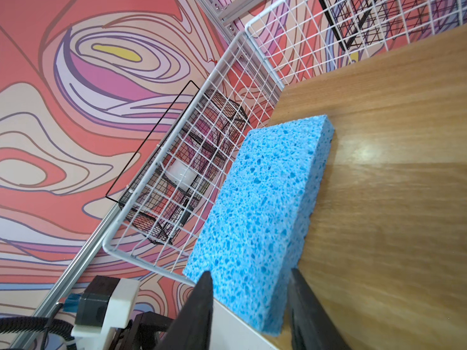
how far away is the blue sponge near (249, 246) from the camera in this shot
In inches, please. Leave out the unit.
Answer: 4.8
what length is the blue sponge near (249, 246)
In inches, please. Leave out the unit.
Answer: 4.6
